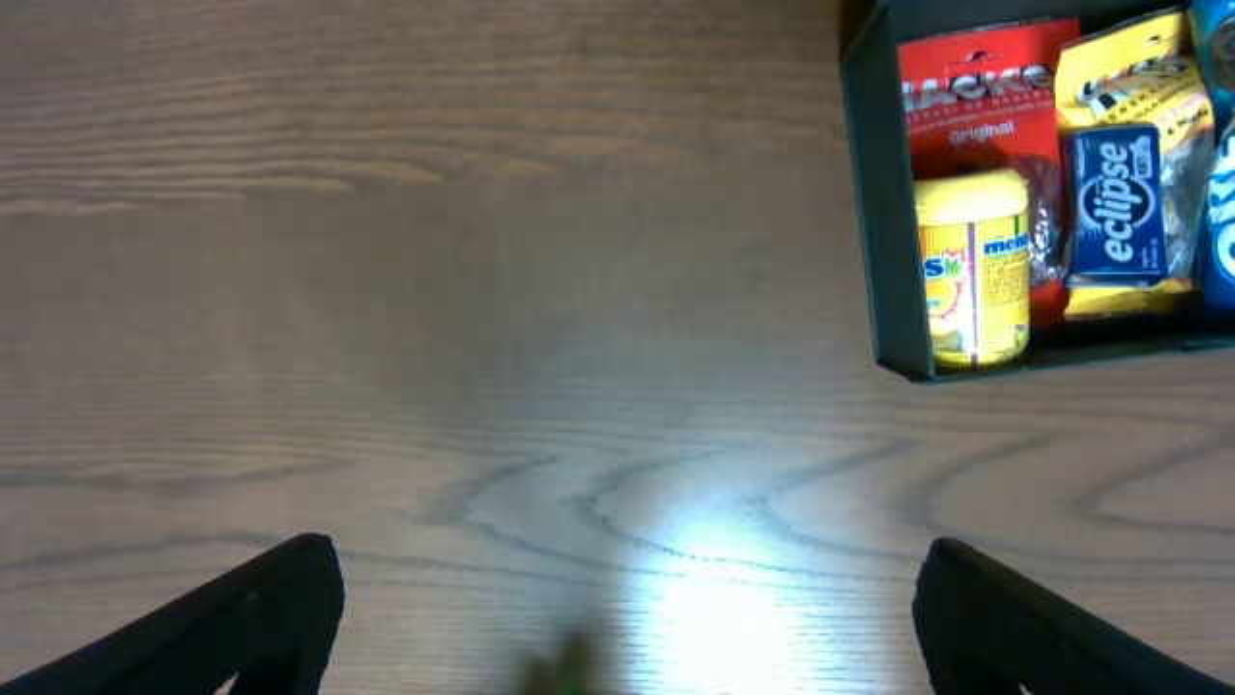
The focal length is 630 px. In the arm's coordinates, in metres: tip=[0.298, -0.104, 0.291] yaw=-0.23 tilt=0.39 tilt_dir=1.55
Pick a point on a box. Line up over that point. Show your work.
Box: pixel (1073, 348)
Where the gripper would land: (662, 365)
Gap right in the picture ≈ 0.210 m
Gap up in the picture ≈ 0.017 m
Picture right, in the arm's axes = (cos(yaw), sin(yaw)) = (cos(-0.23), sin(-0.23)) = (0.974, -0.228)
Picture up, in the arm's axes = (-sin(yaw), cos(yaw)) = (0.228, 0.974)
Move = gap right × picture right + gap up × picture up = 0.210 × (0.974, -0.228) + 0.017 × (0.228, 0.974) = (0.208, -0.031) m
New position = tip + move = (0.298, -0.104) + (0.208, -0.031) = (0.506, -0.135) m
Length of the move = √(0.208² + (-0.031)²) = 0.210 m
Lined up to begin with (within 0.02 m)? 0.210 ≥ 0.02, so no
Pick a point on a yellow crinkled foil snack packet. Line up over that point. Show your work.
Yellow crinkled foil snack packet: pixel (1125, 78)
Where the gripper would land: (662, 365)
Gap right in the picture ≈ 0.234 m
Gap up in the picture ≈ 0.154 m
Picture right, in the arm's axes = (cos(yaw), sin(yaw)) = (cos(-0.23), sin(-0.23)) = (0.974, -0.228)
Picture up, in the arm's axes = (-sin(yaw), cos(yaw)) = (0.228, 0.974)
Move = gap right × picture right + gap up × picture up = 0.234 × (0.974, -0.228) + 0.154 × (0.228, 0.974) = (0.263, 0.097) m
New position = tip + move = (0.298, -0.104) + (0.263, 0.097) = (0.561, -0.007) m
Length of the move = √(0.263² + 0.097²) = 0.280 m
Lined up to begin with (within 0.02 m)? 0.280 ≥ 0.02, so no
